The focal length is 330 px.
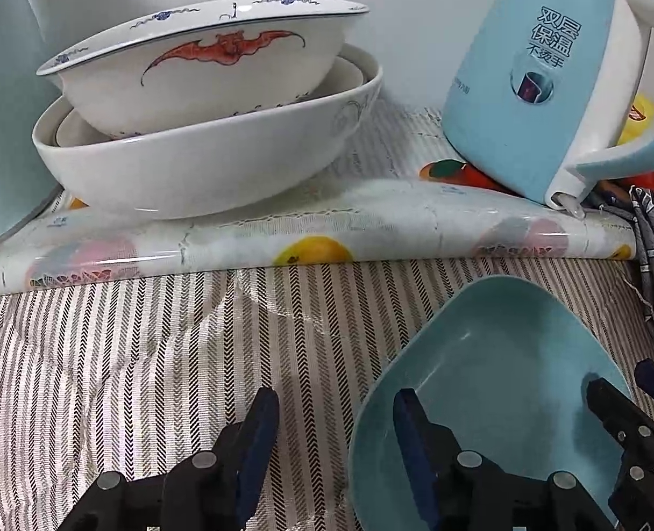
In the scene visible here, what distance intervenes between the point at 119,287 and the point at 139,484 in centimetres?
11.1

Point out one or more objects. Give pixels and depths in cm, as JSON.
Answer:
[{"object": "fruit-print mat", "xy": [254, 241], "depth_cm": 14.7}, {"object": "light blue squarish plate", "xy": [492, 370], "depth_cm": 13.3}, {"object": "blue kettle", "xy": [567, 74], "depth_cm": 13.8}]

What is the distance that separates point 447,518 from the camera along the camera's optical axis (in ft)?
0.177

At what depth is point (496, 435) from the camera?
0.390 ft

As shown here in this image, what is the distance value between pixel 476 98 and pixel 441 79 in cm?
10.0

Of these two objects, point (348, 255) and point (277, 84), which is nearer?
point (277, 84)

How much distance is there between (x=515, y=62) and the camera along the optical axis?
15.9cm

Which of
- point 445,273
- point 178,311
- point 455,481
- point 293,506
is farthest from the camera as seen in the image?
point 445,273

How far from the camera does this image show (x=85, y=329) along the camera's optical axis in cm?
13.2

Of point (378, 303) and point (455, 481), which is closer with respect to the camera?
point (455, 481)

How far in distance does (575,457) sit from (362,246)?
155 mm

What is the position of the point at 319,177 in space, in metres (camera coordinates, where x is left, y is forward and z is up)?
(0.005, 0.195, 0.053)

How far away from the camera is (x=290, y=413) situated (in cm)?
12.3

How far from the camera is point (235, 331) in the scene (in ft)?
0.461

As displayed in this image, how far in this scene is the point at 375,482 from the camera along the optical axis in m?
0.095

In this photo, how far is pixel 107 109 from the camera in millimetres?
102

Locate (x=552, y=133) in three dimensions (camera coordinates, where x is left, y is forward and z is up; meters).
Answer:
(-0.143, 0.166, 0.092)

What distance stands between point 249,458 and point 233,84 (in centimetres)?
12.3
